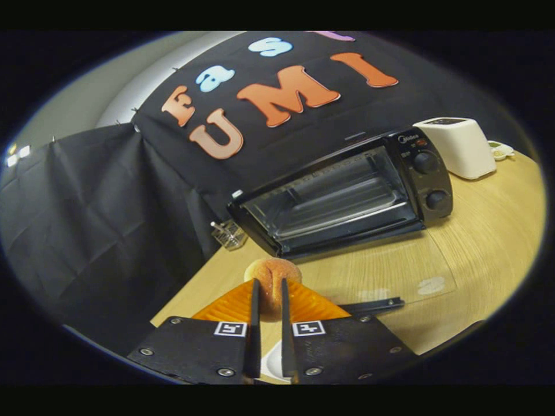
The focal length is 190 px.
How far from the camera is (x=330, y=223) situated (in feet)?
1.089

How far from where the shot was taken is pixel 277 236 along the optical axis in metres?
0.408

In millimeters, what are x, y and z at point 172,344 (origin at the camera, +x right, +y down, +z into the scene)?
(-41, 61, 46)

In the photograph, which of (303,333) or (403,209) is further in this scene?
(403,209)

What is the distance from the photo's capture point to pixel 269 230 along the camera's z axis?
405 mm

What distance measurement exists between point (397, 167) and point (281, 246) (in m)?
0.301

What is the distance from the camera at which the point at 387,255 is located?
0.265m

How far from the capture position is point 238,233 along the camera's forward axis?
2.570 ft

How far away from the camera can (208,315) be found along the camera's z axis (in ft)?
0.263

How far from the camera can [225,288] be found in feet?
1.628

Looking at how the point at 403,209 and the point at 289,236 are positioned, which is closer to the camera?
the point at 403,209

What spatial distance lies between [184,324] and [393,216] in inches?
12.67

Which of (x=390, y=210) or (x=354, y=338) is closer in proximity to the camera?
(x=354, y=338)

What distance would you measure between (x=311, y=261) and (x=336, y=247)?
0.070 meters

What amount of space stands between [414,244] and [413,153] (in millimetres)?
162

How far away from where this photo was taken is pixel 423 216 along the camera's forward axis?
237 mm

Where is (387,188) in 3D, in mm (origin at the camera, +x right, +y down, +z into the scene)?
(206, -45, 314)
